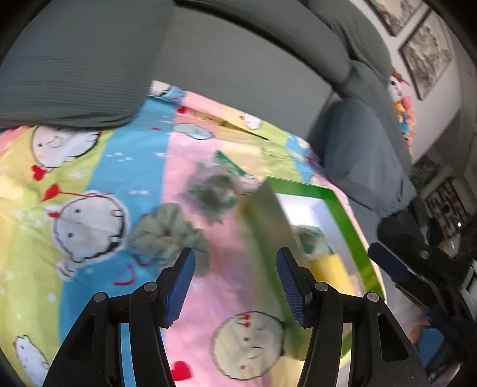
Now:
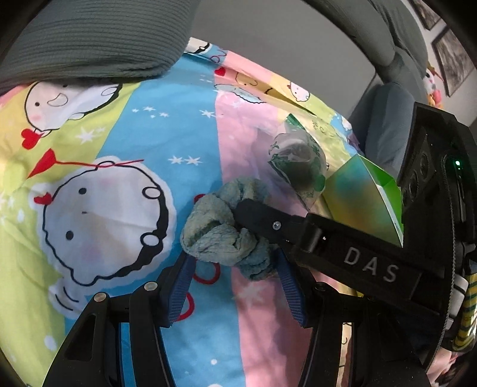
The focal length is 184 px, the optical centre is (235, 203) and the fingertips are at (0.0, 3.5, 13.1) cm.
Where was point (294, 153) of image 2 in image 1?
[210, 183]
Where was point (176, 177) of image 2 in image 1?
[132, 203]
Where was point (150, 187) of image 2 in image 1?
[116, 210]
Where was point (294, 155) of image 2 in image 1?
[209, 184]
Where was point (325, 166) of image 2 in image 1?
[240, 190]
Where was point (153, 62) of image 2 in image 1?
[121, 115]
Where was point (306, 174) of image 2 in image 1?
[213, 198]
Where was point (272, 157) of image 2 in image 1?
[195, 187]
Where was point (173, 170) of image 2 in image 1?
[130, 199]
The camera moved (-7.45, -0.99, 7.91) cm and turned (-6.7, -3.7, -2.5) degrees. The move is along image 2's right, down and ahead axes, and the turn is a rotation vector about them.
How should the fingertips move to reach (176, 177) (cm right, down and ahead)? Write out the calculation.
Match in image 1: (132, 203)
Lens distortion: too large to triangulate
Estimated depth ≈ 14.6 cm
Right of the camera ≈ -4.9 cm
Down from the camera ≈ -2.1 cm
Offset = (right, down, depth) - fingertips = (-4.9, -2.1, 14.6) - (0.0, 3.5, 13.1) = (-4.9, -5.6, 1.5) cm
If I closed now, would that point be between the fingertips? no
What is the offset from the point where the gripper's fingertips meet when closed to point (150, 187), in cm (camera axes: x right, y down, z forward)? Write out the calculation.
Match in image 1: (116, 210)
Lens distortion: too large to triangulate
Estimated depth ≈ 13.1 cm
Right of the camera ≈ -6.6 cm
Down from the camera ≈ -1.3 cm
Offset = (right, down, depth) - fingertips = (-6.6, -1.3, 13.1) - (0.0, 3.5, 13.1) = (-6.6, -4.8, 0.0) cm
If I closed now, would that point be between the fingertips? no
